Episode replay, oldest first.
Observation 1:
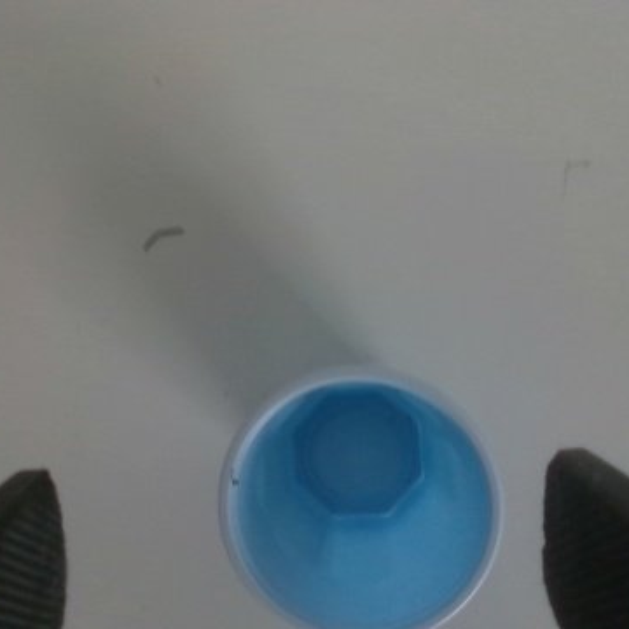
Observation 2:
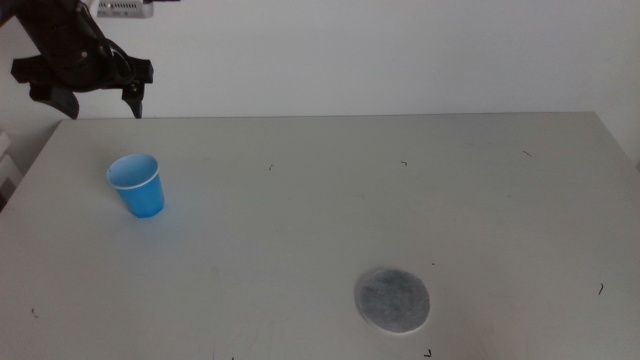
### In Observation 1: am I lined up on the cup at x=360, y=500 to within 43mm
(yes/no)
No.

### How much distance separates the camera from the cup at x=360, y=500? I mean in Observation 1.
Approximately 271mm.

